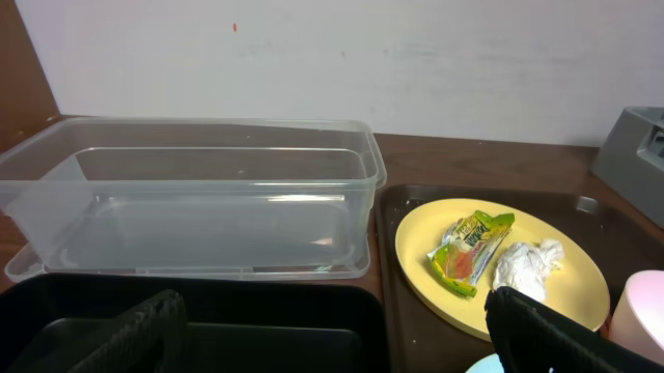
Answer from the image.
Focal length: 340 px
**Question:** distance gripper fingertips→the yellow-green snack wrapper, in meters?
**Answer:** 0.298

**Question:** How far must the arm move sideways so the gripper is aligned with the yellow plate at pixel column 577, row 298, in meters? Count left as positive.
**Answer:** -0.212

**Question:** To grab the white tissue, do I steer left or right?
**Answer:** right

**Question:** From the fingertips, how far forward (along the gripper axis) is the white tissue, in meters?
**Answer:** 0.168

**Question:** What depth does the camera see the yellow plate at, in meters?
**Answer:** 0.291

